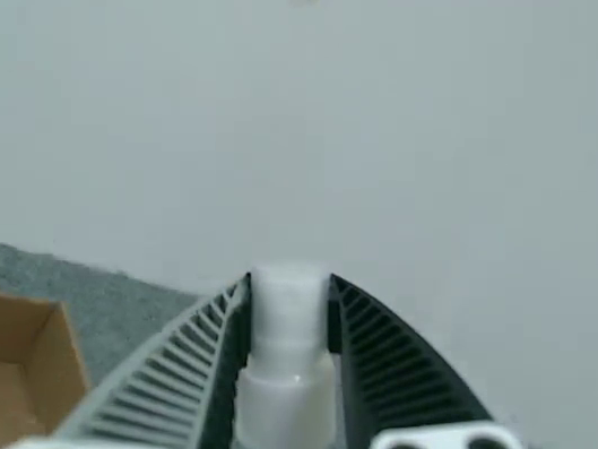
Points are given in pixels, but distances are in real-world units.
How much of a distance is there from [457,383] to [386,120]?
0.49 metres

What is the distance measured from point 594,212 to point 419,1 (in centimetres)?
33.3

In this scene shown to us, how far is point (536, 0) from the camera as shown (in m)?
0.51

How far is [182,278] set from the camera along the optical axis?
0.60 meters

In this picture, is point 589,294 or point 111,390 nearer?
point 111,390

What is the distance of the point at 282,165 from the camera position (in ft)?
1.86

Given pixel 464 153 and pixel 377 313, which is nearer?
pixel 377 313

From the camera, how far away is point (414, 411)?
8.5 centimetres

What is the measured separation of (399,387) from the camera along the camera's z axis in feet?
0.30

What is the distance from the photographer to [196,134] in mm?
543

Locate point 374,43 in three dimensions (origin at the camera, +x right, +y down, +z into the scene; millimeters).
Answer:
(78, -186, 519)

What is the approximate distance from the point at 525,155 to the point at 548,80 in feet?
0.29

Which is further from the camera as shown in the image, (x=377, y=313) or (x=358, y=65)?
(x=358, y=65)

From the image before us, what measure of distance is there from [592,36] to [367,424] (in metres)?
0.58

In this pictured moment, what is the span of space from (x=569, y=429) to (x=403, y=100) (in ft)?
1.61

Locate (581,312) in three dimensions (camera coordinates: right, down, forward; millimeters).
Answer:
(361, 112, 652)

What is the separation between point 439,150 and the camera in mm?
583

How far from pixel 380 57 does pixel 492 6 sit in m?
0.12

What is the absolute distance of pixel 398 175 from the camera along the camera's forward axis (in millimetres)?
585

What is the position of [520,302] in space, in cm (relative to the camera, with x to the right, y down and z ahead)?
(28.5, 10.0, 65.8)

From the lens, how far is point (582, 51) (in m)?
0.53
